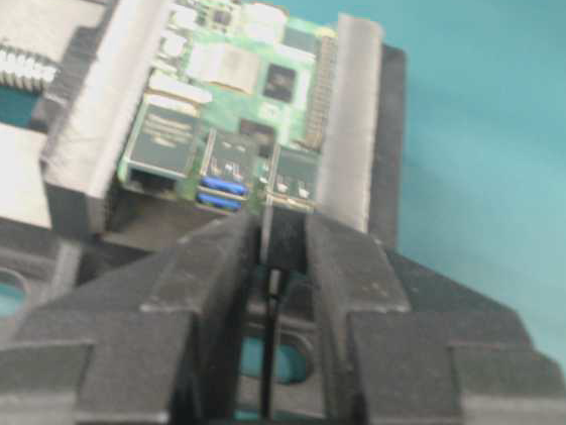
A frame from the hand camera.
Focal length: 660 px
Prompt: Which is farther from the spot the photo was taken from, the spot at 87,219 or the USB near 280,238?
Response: spot at 87,219

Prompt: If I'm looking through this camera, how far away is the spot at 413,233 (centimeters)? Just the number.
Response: 27.4

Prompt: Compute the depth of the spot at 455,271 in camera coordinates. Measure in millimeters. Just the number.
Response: 269

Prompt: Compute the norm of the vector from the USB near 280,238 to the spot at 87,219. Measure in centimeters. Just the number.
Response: 6.5

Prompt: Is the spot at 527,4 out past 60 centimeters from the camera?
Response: Nope.

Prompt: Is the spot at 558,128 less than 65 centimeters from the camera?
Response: Yep.

